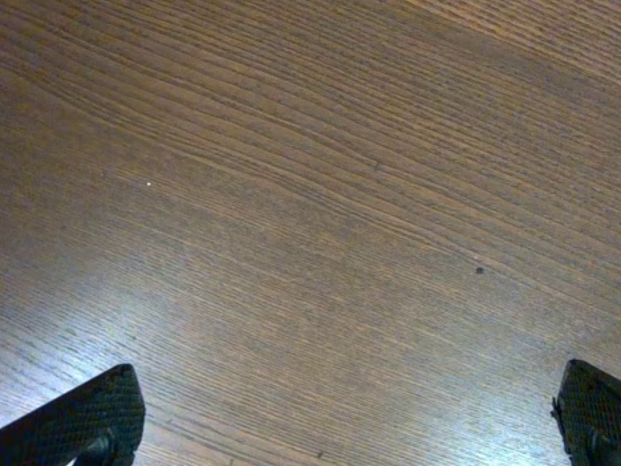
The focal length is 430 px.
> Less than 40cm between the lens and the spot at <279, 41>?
Yes.
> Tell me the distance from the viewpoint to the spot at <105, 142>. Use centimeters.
23.7
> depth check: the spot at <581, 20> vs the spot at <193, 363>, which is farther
spot at <193, 363>
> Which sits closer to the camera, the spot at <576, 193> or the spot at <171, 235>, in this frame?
spot at <576, 193>
